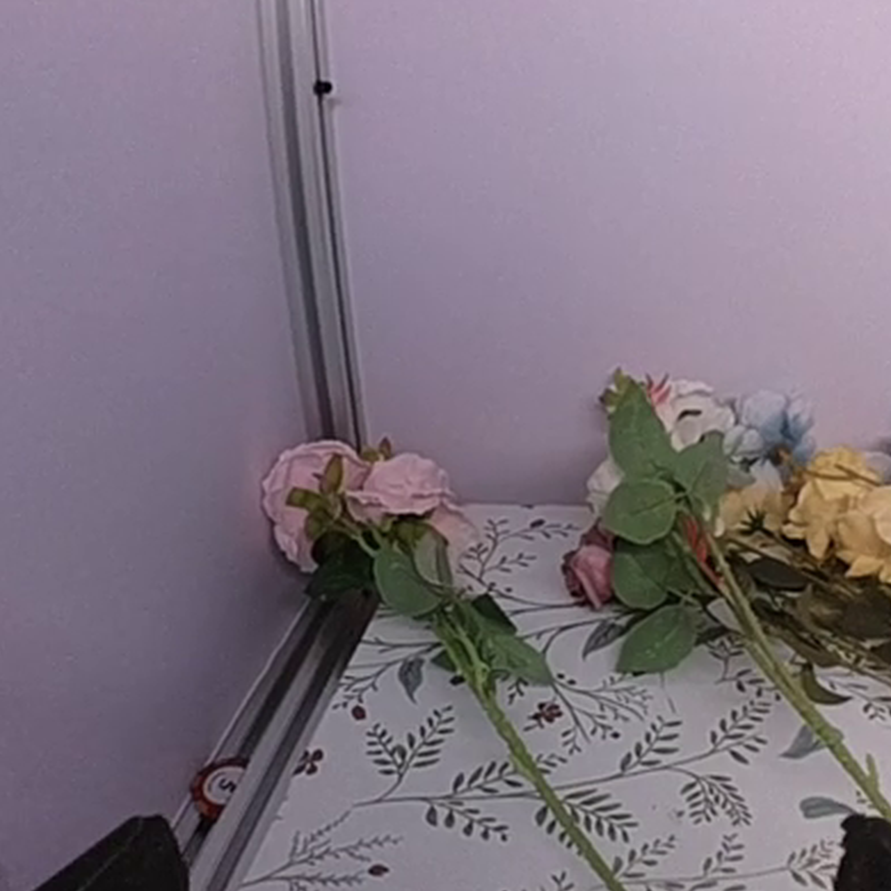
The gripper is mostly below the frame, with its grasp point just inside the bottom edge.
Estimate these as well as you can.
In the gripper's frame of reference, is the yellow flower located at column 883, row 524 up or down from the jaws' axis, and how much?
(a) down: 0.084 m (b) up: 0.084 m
a
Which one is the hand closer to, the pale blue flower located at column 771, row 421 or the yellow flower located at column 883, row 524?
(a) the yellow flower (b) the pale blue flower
a
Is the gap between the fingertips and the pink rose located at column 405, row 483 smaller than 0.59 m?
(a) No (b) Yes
b
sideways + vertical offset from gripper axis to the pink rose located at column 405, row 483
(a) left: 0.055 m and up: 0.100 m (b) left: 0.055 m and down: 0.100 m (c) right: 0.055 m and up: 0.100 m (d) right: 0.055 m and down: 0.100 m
b
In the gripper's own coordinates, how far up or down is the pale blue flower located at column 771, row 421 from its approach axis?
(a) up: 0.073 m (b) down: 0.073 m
b
